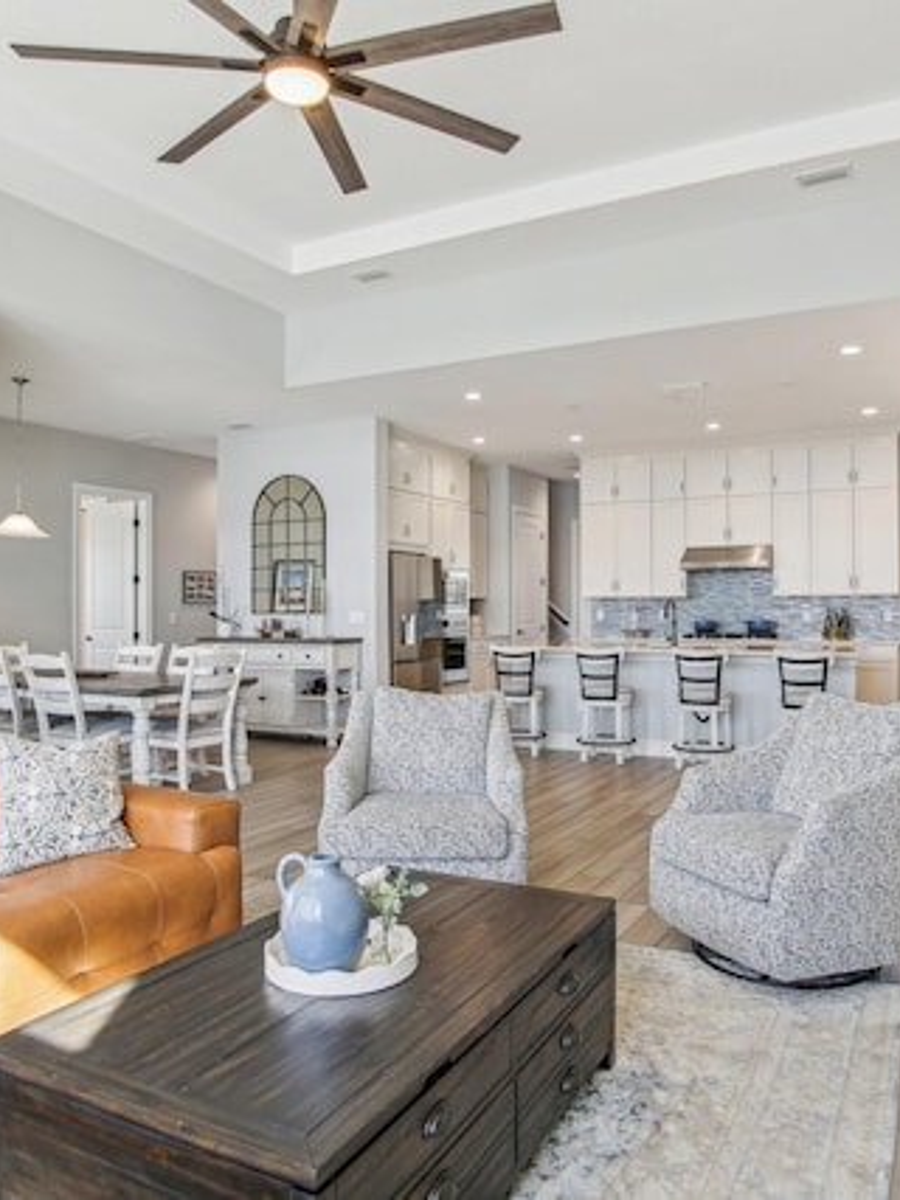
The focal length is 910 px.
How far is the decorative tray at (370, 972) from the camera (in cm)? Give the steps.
Edge pixels: (263, 972), (418, 952)
Real span ≈ 31.3 cm
Apparent span = sqrt((418 - 263)^2 + (972 - 952)^2) = 156 px
Depth = focal length * real span / apparent span = 910 * 31.3 / 156 = 182.6 cm
